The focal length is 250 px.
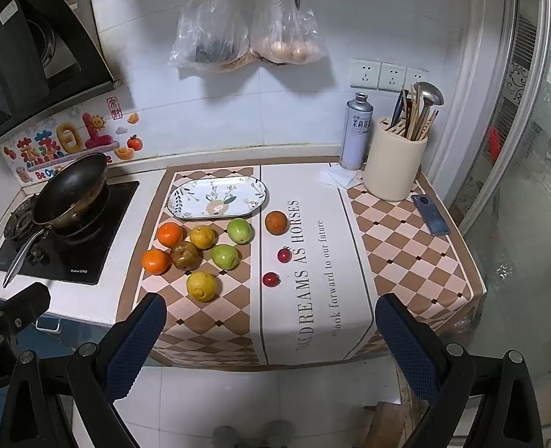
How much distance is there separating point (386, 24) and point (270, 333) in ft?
2.68

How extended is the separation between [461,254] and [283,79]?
682mm

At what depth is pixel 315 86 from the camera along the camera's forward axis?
645 millimetres

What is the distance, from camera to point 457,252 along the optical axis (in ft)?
1.79

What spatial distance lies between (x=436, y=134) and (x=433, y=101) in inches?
9.56

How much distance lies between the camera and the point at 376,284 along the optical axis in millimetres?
508

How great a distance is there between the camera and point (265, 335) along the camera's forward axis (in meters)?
0.46

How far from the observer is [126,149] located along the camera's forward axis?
29.64 inches

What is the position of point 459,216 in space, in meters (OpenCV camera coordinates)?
(0.667, -0.026, 0.742)

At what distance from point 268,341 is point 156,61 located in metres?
0.77

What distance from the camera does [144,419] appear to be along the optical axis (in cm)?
83.6

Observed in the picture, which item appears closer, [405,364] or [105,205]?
[405,364]

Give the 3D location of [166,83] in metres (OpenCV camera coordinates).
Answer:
(-0.312, -0.406, 0.600)

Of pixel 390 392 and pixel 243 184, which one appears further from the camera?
pixel 390 392

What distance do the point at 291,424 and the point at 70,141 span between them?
1474 millimetres

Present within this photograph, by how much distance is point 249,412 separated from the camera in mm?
908

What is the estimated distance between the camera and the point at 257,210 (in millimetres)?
664

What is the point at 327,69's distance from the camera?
60.3 cm

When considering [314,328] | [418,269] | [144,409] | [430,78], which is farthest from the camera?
[144,409]

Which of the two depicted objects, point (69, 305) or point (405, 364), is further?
point (69, 305)

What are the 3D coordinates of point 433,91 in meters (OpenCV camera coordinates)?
(0.401, -0.332, 0.485)

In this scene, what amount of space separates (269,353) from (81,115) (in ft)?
3.08

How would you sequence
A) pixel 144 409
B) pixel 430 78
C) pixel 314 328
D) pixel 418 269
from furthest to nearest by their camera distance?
pixel 144 409
pixel 430 78
pixel 418 269
pixel 314 328
